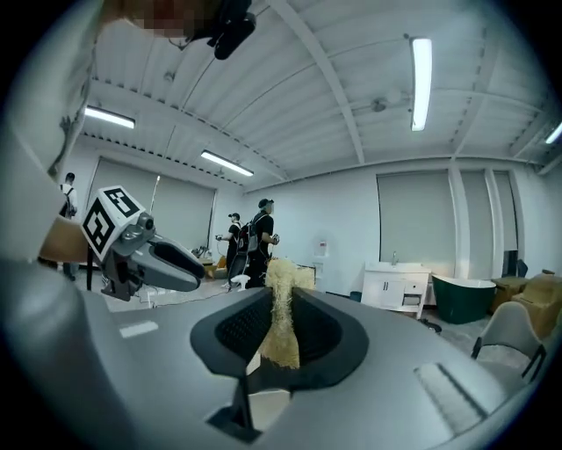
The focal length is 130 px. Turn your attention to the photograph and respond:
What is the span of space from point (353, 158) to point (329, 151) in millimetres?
512

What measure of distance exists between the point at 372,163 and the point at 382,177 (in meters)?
0.334

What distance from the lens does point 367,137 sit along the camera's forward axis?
5.735 feet

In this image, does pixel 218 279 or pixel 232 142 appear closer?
pixel 232 142

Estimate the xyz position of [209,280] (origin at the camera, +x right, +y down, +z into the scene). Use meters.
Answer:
(-1.815, 1.420, 2.818)

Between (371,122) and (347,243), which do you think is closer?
(371,122)

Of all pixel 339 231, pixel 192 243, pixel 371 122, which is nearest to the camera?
pixel 371 122

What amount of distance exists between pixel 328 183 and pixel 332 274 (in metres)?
1.954

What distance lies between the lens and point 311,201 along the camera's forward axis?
2988mm

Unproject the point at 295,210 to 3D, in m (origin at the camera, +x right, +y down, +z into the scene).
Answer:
(0.282, -0.295, 3.209)

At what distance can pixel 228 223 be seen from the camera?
410.5 centimetres

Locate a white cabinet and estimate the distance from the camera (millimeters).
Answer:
(392, 283), 1506 millimeters

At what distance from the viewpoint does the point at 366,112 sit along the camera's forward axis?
129.4cm

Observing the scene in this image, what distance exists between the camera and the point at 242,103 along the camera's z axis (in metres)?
1.338

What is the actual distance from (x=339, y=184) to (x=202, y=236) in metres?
3.931

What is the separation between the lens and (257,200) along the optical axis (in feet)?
13.366

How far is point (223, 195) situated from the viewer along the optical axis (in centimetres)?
395.7

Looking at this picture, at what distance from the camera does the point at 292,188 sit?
334.3 centimetres

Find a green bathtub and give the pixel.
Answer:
(460,300)
